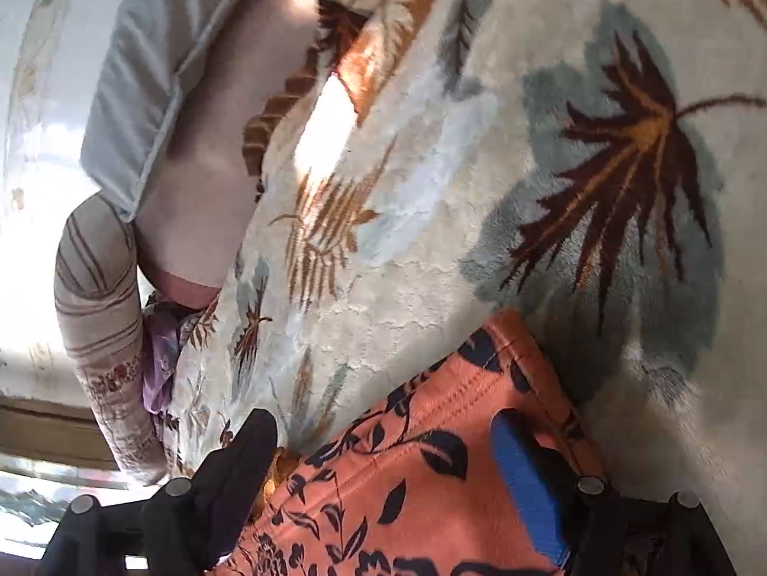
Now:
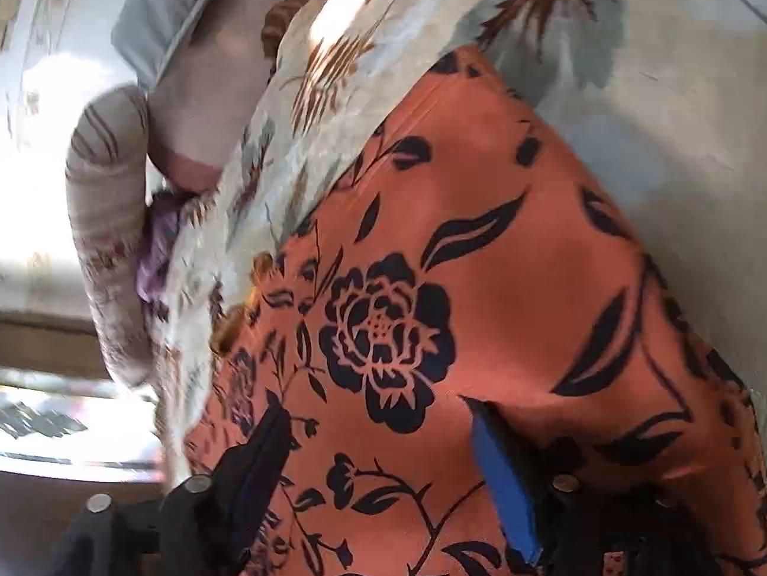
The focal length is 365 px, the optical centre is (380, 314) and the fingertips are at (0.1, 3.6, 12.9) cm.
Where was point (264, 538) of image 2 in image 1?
out of view
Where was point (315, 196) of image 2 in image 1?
[324, 397]
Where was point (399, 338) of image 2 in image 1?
out of view
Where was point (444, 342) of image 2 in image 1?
out of view
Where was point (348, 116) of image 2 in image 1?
[351, 309]
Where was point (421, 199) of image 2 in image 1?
[451, 519]
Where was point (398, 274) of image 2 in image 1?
out of view
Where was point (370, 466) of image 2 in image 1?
out of view
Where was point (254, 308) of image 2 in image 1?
[274, 507]
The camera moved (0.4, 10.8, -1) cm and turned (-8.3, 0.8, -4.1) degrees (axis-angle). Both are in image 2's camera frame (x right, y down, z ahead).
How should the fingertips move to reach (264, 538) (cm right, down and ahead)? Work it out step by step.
Match in image 1: out of view, so can't triangulate
Estimated depth ~ 20.8 cm
Right of the camera ~ -8.0 cm
Down from the camera ~ 15.4 cm
Offset = (right, down, depth) - fingertips = (-8.0, 15.4, 20.8) - (0.1, 3.6, 12.9) = (-8.1, 11.8, 7.9) cm
Between the fingers? no
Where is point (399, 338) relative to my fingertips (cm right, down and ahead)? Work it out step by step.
Match in image 1: out of view, so can't triangulate
Estimated depth ~ 13.5 cm
Right of the camera = (x - centre x) * depth / focal length = (399 - 380) * 13.5 / 365 = 0.7 cm
Down from the camera = (y - centre y) * depth / focal length = (338 - 314) * 13.5 / 365 = 0.9 cm
Offset = (right, down, depth) - fingertips = (0.7, 0.9, 13.5) - (0.1, 3.6, 12.9) = (0.6, -2.7, 0.6) cm
Between the fingers? no
